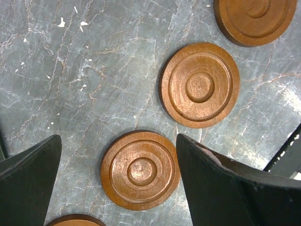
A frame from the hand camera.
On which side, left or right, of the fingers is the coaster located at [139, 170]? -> Right.
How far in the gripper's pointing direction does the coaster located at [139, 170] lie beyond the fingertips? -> 0.033 meters.
